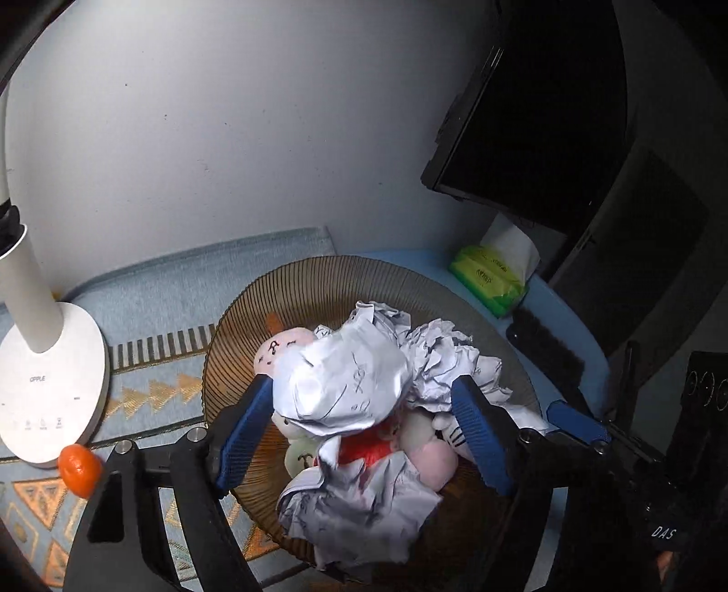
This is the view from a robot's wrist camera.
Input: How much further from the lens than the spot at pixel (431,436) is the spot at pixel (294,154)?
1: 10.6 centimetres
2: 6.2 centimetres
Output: 2
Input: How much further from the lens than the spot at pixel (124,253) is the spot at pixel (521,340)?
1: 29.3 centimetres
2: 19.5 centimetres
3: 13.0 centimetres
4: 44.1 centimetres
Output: 2
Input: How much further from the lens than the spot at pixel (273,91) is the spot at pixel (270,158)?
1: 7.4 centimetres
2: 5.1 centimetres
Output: 2
